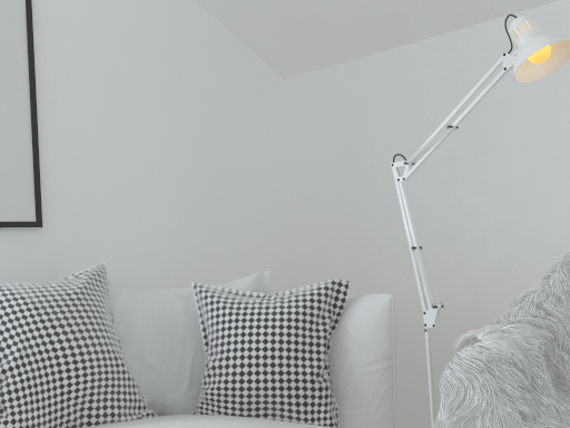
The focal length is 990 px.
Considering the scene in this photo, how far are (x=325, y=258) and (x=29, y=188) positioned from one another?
4.02ft

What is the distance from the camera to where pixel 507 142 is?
3.26 meters

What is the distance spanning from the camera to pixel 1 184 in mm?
3102

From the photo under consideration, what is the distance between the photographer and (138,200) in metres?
3.48

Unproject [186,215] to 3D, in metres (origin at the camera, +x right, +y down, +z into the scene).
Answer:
(-0.36, 0.01, 3.62)

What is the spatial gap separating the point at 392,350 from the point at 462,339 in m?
0.68

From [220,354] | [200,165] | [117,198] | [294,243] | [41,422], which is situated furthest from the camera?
[294,243]

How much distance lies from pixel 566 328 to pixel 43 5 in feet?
6.62

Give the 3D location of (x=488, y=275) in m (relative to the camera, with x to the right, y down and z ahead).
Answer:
(0.66, 0.20, 3.31)

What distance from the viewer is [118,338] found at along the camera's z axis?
2.74 metres

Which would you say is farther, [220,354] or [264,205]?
[264,205]

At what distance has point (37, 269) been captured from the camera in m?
3.17

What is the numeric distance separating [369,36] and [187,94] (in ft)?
2.27

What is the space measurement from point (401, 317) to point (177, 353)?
1021 mm

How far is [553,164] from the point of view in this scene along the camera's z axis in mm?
3141

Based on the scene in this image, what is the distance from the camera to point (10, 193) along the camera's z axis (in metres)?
3.12

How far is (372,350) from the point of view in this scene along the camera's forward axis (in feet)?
8.97

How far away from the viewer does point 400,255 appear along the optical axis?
358 centimetres

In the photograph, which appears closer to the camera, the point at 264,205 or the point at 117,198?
the point at 117,198

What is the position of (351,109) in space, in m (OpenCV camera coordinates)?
(0.24, -0.39, 3.75)

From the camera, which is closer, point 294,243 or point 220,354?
point 220,354

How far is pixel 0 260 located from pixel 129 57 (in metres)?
0.90

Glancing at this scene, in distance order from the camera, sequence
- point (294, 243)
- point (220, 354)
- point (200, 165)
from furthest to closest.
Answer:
point (294, 243) > point (200, 165) > point (220, 354)
